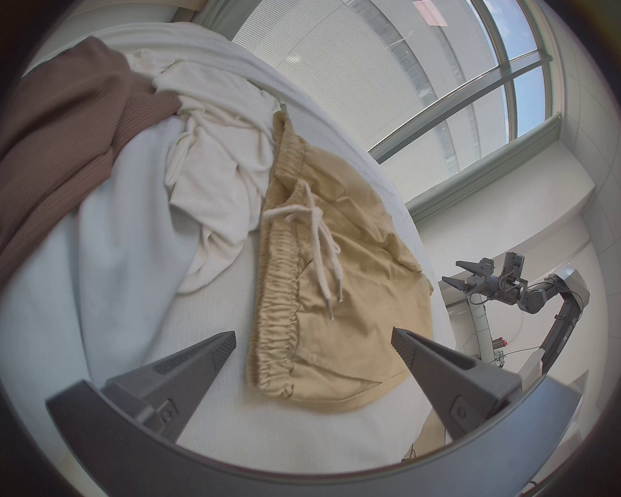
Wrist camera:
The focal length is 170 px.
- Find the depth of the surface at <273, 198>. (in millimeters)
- 154 mm.
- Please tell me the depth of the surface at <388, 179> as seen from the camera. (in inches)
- 45.4 in.
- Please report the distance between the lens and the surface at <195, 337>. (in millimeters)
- 80 mm.
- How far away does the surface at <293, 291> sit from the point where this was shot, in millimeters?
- 126 mm.
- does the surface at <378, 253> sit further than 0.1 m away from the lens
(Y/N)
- Y.
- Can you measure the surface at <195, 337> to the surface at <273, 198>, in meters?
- 0.129 m.
